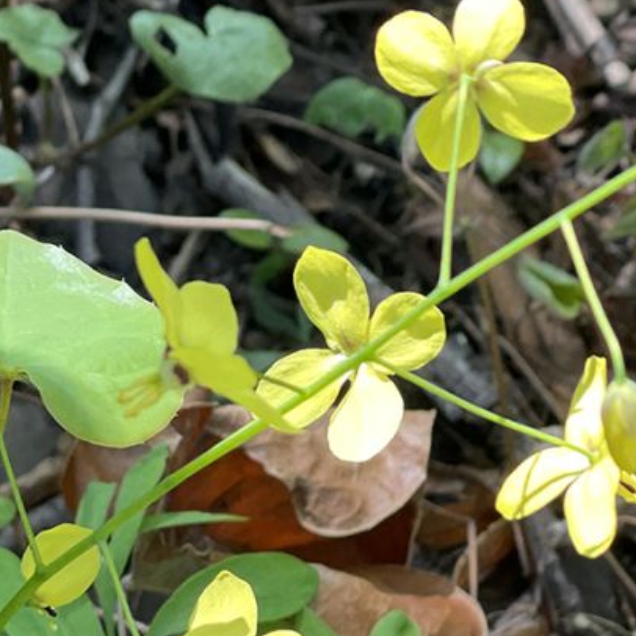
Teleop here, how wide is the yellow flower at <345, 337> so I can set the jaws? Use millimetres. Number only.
22
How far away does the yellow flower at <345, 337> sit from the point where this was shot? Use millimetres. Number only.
252
